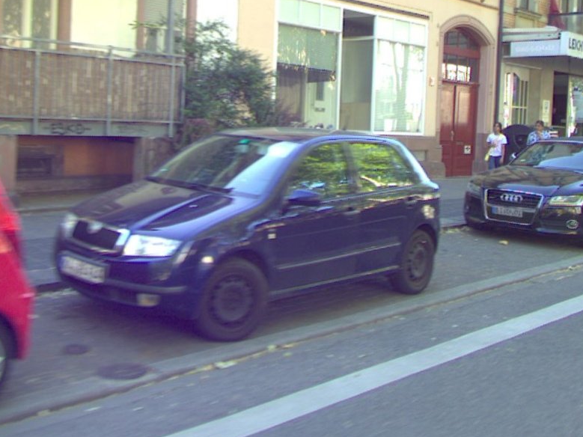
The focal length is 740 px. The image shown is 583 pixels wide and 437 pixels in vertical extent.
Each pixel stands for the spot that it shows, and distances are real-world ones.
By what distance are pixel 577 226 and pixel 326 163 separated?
16.3ft

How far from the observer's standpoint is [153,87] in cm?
1053

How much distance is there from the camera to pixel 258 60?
11518mm

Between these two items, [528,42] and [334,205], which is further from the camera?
[528,42]

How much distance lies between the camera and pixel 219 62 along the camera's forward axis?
44.0 feet

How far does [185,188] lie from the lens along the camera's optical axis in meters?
5.66

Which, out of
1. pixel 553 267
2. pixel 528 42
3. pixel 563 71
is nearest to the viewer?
pixel 553 267

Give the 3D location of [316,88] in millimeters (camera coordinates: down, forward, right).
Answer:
(-2880, 17287, 567)

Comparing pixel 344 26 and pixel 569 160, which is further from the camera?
pixel 344 26

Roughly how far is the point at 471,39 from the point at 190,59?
35.8 ft

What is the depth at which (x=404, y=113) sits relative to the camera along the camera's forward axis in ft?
60.5

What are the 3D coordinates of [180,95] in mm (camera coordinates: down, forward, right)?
(-1782, 11013, -1662)

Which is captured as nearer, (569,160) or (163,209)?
(163,209)

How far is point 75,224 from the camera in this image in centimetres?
543

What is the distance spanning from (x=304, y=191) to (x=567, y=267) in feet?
12.9

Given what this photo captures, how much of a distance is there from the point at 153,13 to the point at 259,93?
2.31m

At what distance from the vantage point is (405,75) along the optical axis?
1829 centimetres

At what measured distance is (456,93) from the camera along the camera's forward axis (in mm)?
20553

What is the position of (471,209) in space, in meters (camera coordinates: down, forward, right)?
(-0.16, 11.04, 2.46)

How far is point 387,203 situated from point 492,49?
52.5ft

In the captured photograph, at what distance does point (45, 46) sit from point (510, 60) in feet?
55.2

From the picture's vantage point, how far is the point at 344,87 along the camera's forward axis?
59.0 feet

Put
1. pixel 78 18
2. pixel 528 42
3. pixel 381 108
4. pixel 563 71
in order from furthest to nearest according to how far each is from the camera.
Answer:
pixel 563 71, pixel 528 42, pixel 381 108, pixel 78 18
